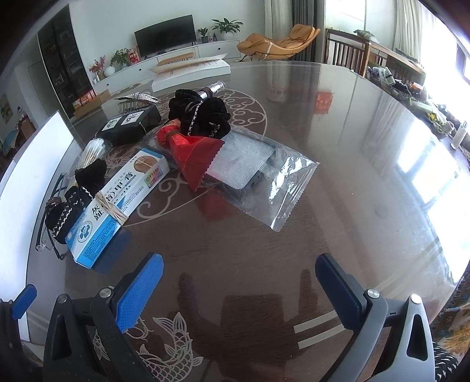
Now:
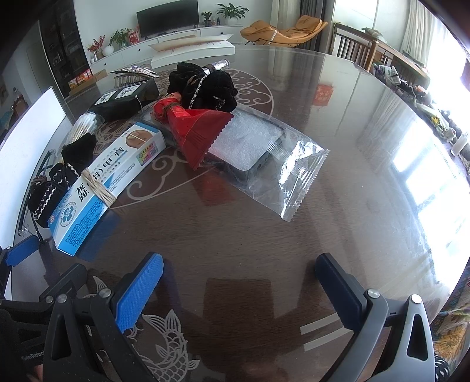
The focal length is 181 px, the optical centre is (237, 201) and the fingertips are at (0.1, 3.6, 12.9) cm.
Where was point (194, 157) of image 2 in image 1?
[193, 180]
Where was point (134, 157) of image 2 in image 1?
[143, 181]
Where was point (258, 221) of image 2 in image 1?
[253, 233]
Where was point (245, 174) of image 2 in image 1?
[239, 192]
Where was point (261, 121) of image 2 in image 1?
[254, 141]
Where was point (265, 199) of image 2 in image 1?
[257, 213]
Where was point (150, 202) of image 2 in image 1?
[159, 220]
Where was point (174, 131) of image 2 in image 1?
[175, 157]
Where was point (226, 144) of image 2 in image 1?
[222, 165]
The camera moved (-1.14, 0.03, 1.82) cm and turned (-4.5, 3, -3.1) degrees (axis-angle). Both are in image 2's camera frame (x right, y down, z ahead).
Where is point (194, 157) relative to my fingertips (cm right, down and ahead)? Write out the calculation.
Same point in image 1: (193, 180)
Lens distortion: too large to triangulate
Depth ≈ 12.0 cm
Right of the camera ≈ -3.0 cm
Down from the camera ≈ -3.0 cm
From the fingertips = (right, down, depth) - fingertips = (-3.0, -3.0, 12.0) - (0.1, 3.6, 12.9) = (-3.1, -6.6, -0.9) cm
Between the fingers? no
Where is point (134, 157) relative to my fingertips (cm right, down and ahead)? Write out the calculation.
Same point in image 1: (143, 181)
Lens distortion: too large to triangulate
Depth ≈ 13.9 cm
Right of the camera ≈ -9.2 cm
Down from the camera ≈ -3.9 cm
From the fingertips = (right, down, depth) - fingertips = (-9.2, -3.9, 13.9) - (0.1, 3.6, 12.9) = (-9.3, -7.5, 1.0) cm
Between the fingers? no
